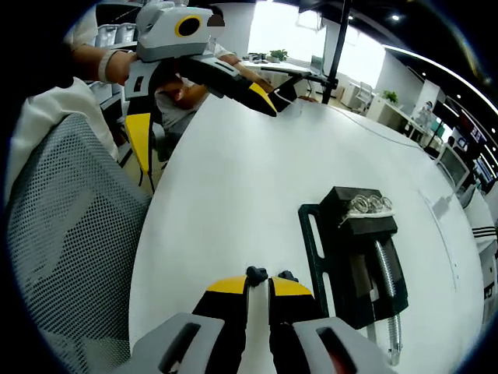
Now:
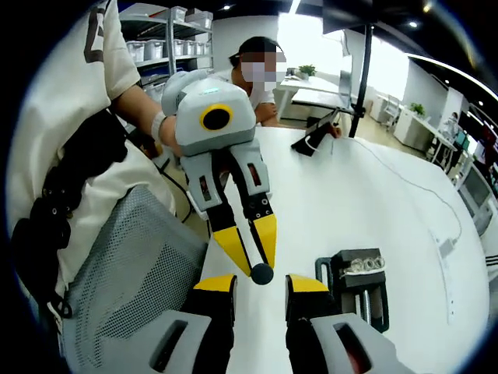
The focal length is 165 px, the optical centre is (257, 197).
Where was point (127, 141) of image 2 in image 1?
[76, 77]
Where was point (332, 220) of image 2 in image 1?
[312, 166]
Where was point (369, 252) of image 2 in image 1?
[370, 193]
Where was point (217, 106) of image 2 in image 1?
moved
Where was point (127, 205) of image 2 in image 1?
[58, 132]
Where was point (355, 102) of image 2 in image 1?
[327, 74]
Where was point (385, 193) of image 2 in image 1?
[367, 149]
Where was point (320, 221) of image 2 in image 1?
[297, 166]
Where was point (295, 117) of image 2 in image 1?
hidden
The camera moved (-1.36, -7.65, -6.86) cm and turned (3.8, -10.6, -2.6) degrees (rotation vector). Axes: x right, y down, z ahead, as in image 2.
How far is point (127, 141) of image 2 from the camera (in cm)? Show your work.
Match in image 1: (76, 77)
Lens distortion: too large to triangulate
Depth ≈ 18.6 cm
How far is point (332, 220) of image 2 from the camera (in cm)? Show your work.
Match in image 1: (312, 166)
Lens distortion: too large to triangulate
Depth ≈ 30.7 cm
